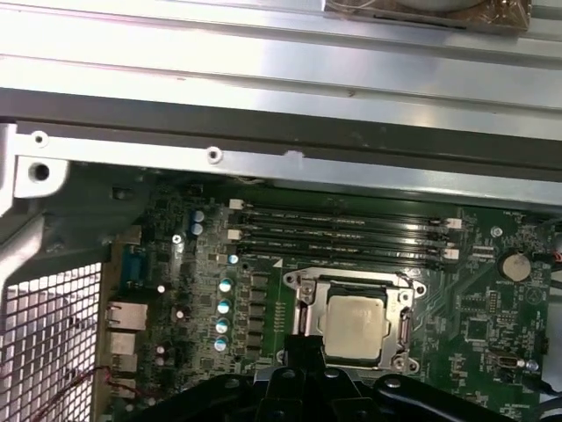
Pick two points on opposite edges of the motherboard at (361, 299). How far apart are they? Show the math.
Physical span: about 30.3 cm
Endpoints: (113, 299), (547, 299)
Span in pixels = 547 - 113 = 434 px
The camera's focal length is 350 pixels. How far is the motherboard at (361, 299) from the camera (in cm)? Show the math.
Distance = focal length * physical span / span in pixels = 350 * 30.3 / 434 = 24.4 cm
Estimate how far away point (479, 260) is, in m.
0.250
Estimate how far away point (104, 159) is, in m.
0.099
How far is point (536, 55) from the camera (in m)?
0.275
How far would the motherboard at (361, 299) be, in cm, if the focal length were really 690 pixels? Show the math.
Distance = focal length * physical span / span in pixels = 690 * 30.3 / 434 = 48.2 cm
